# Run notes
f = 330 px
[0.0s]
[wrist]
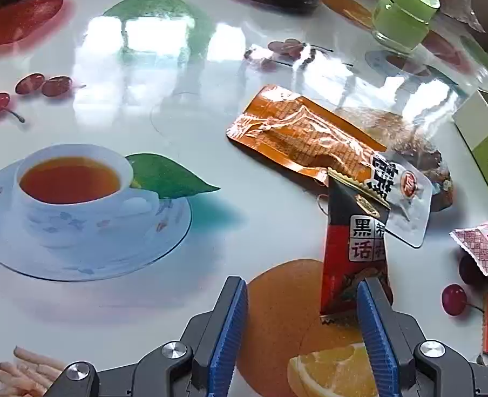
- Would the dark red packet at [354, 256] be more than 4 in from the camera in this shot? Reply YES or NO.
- YES
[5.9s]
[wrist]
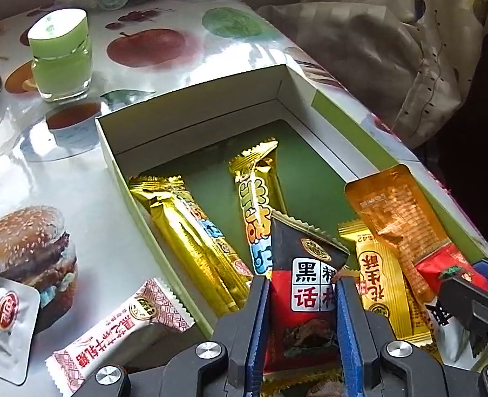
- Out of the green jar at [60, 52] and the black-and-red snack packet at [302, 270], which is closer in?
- That's the black-and-red snack packet.
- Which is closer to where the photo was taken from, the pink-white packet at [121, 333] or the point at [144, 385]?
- Looks like the point at [144, 385].
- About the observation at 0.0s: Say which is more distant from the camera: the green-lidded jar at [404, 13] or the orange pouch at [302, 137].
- The green-lidded jar lies farther out.
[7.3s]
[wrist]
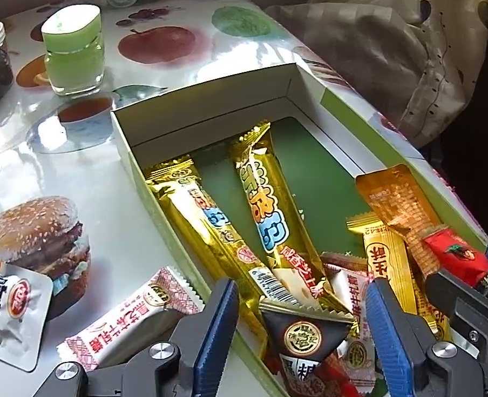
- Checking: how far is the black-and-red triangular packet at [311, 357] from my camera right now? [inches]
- Somewhere near 4.4 in.
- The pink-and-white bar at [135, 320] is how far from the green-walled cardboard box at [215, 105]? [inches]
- Looks like 6.2 in.
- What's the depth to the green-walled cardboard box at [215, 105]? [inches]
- Roughly 9.1 in from the viewpoint.
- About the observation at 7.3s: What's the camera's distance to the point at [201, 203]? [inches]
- 6.7 in from the camera.
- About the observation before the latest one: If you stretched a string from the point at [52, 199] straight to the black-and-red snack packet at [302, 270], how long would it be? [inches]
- It comes to 6.5 in.
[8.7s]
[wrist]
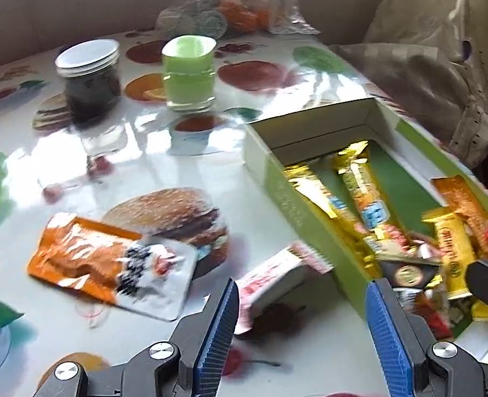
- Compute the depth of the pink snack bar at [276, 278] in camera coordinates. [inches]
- That's 7.3 in.
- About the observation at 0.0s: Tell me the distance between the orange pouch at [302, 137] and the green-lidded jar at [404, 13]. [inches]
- It comes to 7.5 in.
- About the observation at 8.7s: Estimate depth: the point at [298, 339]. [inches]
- Roughly 7.2 in.
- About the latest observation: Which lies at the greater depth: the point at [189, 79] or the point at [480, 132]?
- The point at [480, 132] lies farther out.
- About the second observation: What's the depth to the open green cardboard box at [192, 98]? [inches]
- 8.4 in, roughly.
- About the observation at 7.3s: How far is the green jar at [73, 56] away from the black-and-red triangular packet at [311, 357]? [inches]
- I'd say 10.3 in.
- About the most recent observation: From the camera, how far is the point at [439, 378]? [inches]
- Approximately 2.4 in.
